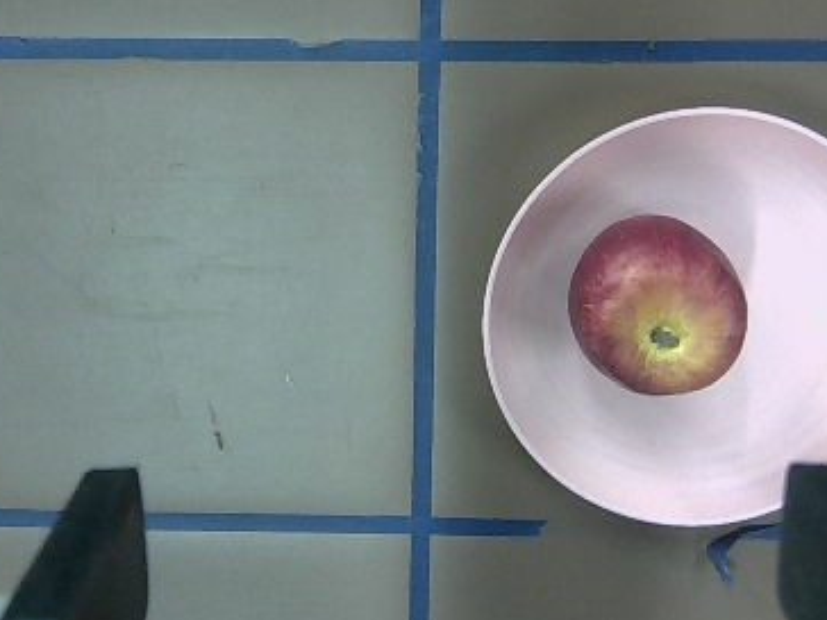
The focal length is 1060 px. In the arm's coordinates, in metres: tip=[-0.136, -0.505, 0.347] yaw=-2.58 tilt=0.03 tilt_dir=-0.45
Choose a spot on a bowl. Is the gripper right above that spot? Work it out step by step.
Bowl: pixel (807, 225)
Going straight down, the gripper lands at: (436, 180)
Error right in the picture ≈ 0.172 m
Error up in the picture ≈ -0.022 m
Picture right, in the arm's axes = (cos(yaw), sin(yaw)) = (cos(-2.58), sin(-2.58)) = (-0.846, -0.533)
Picture up, in the arm's axes = (-sin(yaw), cos(yaw)) = (0.533, -0.846)
Move = error right × picture right + error up × picture up = 0.172 × (-0.846, -0.533) + (-0.022) × (0.533, -0.846) = (-0.157, -0.073) m
Target = tip + move = (-0.136, -0.505) + (-0.157, -0.073) = (-0.293, -0.578) m
Distance to move = √((-0.157)² + (-0.073)²) = 0.173 m
Lined up (within 0.02 m)? 0.173 ≥ 0.02, so no
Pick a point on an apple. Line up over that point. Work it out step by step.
Apple: pixel (655, 294)
Going straight down, the gripper lands at: (436, 180)
Error right in the picture ≈ 0.088 m
Error up in the picture ≈ -0.038 m
Picture right, in the arm's axes = (cos(yaw), sin(yaw)) = (cos(-2.58), sin(-2.58)) = (-0.846, -0.533)
Picture up, in the arm's axes = (-sin(yaw), cos(yaw)) = (0.533, -0.846)
Move = error right × picture right + error up × picture up = 0.088 × (-0.846, -0.533) + (-0.038) × (0.533, -0.846) = (-0.095, -0.015) m
Target = tip + move = (-0.136, -0.505) + (-0.095, -0.015) = (-0.231, -0.520) m
Distance to move = √((-0.095)² + (-0.015)²) = 0.096 m
Lined up before moving (within 0.02 m)? 0.096 ≥ 0.02, so no
